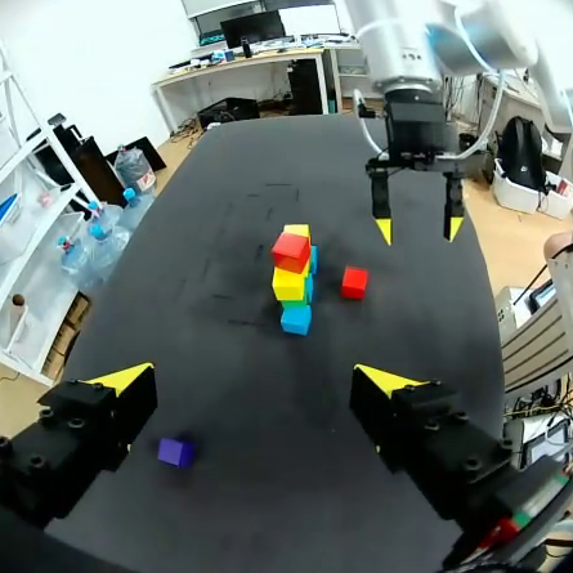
Q: How far is the small red plastic cube at pixel <356, 277> from where the picture was taken?
A: About 33.6 centimeters
Q: Compute the norm of the vector from the purple cube at pixel <178, 453> to the smooth red cube at pixel <292, 250>.
A: About 26.4 centimeters
Q: Teleop here, how wide is the smooth red cube at pixel <292, 250> so I can set the jaws?
A: About 4.1 centimeters
